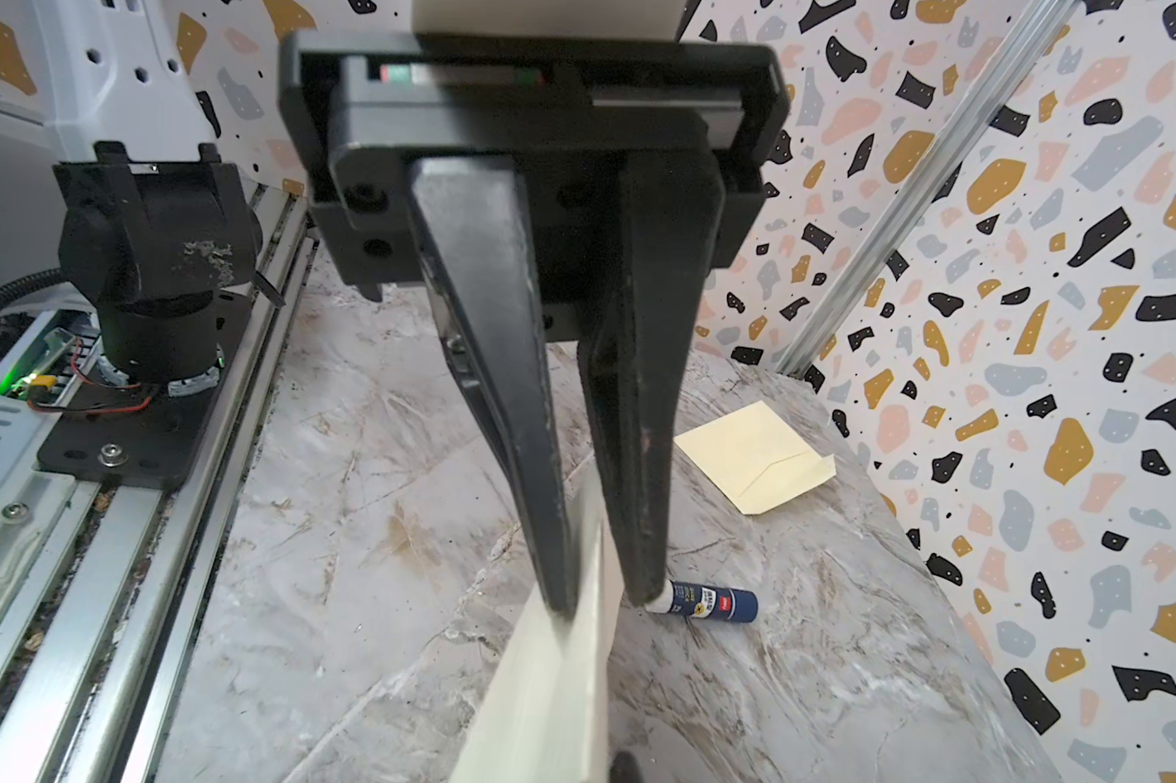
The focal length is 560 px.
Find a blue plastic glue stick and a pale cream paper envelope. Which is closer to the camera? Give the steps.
Blue plastic glue stick: at (687, 599), depth ~ 44.0 cm
Pale cream paper envelope: at (748, 451), depth ~ 66.7 cm
Compare the depths: 44.0 < 66.7
Closer: blue plastic glue stick
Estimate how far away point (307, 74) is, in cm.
10.2
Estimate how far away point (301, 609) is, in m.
0.334
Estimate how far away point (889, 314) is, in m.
0.796
